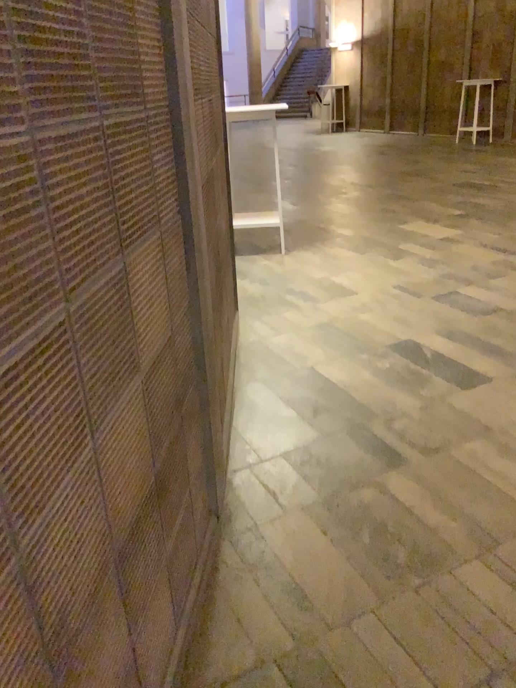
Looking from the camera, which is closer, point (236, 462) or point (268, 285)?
point (236, 462)

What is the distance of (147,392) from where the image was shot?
4.15ft

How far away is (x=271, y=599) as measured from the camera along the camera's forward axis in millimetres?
1646

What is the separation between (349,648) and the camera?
150cm

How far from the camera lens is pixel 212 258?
2760mm

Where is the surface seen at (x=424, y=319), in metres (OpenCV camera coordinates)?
(1.01, -0.10, 3.44)

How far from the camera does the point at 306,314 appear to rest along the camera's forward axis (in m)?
3.62

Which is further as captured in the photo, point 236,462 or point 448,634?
point 236,462

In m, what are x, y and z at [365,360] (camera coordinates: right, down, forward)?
(0.57, 0.12, 3.00)

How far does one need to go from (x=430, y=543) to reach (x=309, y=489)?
1.50 ft

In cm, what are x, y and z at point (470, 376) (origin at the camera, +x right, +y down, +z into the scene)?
(104, 19, 278)

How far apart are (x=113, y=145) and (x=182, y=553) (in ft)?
3.59

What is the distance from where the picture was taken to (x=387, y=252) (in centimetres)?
470

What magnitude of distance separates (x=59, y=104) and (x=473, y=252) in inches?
167

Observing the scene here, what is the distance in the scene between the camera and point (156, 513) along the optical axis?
4.36 feet

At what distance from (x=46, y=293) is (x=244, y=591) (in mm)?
1219

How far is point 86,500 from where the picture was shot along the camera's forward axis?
0.95 meters

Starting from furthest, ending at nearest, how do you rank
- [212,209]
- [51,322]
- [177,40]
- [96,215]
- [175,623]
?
[212,209] > [175,623] > [177,40] > [96,215] > [51,322]

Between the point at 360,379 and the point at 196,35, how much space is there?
178cm

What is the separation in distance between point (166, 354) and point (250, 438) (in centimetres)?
107

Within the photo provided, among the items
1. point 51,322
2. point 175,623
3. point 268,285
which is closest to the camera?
point 51,322

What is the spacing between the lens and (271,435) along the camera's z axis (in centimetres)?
240

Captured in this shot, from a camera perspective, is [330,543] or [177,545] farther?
[330,543]
